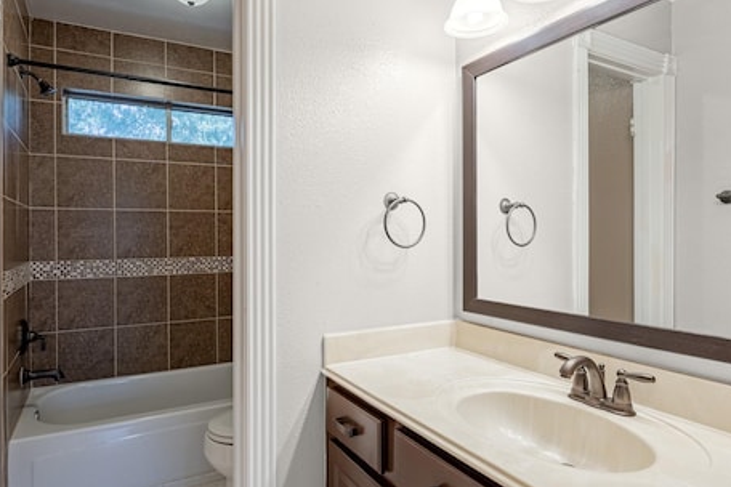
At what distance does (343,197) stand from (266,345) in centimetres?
52

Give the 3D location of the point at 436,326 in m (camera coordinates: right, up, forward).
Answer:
(0.25, -0.30, 1.65)

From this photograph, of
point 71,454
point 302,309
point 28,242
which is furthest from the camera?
point 28,242

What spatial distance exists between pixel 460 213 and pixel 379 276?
0.40m

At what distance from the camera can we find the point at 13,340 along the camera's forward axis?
206 centimetres

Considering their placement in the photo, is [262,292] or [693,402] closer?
[693,402]

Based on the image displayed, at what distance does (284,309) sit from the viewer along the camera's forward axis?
1.38 metres

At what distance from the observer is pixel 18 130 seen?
7.20ft

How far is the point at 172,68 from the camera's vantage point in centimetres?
295

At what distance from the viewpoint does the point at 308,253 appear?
4.66ft

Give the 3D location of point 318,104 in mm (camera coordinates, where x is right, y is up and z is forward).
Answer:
(-149, 431, 1434)

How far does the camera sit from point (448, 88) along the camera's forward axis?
5.53ft

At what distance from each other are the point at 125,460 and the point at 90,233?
1.35 meters

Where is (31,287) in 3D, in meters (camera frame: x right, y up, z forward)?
(-1.90, -0.25, 2.55)

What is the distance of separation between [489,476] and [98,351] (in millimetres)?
2676

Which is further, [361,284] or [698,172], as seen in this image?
[361,284]

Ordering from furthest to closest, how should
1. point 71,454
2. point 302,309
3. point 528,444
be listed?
point 71,454
point 302,309
point 528,444

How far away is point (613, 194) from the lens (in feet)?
4.14

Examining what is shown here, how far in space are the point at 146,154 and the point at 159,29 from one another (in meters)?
0.75

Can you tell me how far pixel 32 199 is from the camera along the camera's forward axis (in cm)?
257

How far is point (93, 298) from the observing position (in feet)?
8.94

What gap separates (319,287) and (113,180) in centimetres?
201
